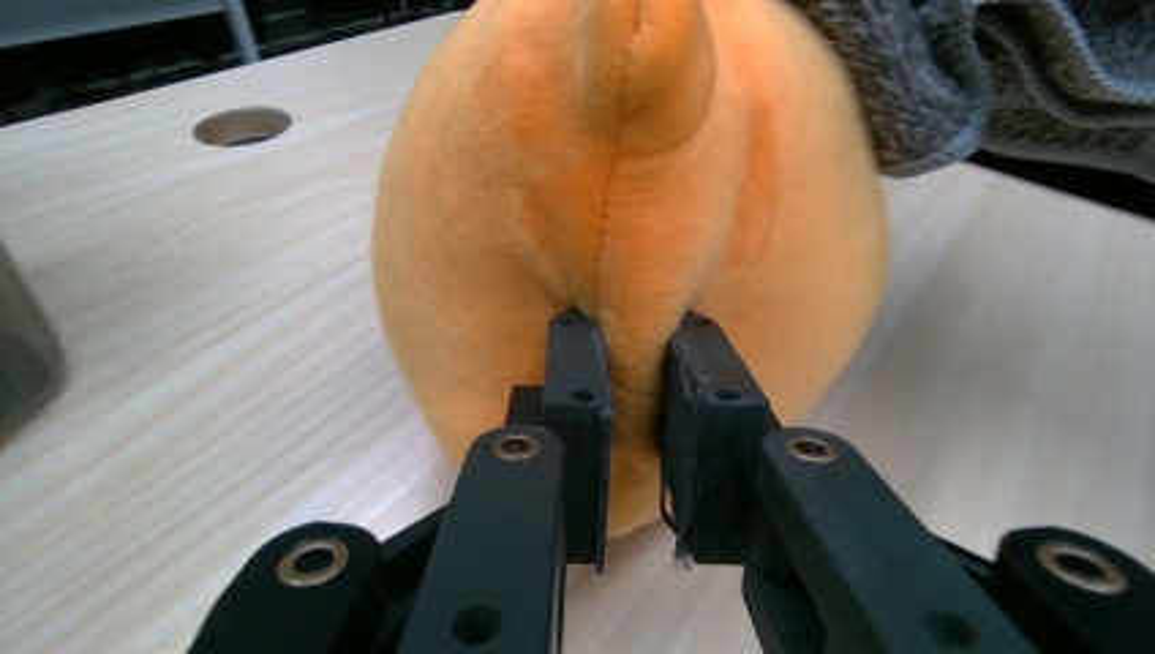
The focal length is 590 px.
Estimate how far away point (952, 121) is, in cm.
13.3
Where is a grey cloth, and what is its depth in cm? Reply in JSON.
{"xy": [1017, 77], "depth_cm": 13.7}
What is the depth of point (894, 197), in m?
0.30
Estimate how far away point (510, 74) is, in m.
0.09
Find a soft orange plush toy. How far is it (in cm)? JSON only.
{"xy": [627, 175], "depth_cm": 10.4}
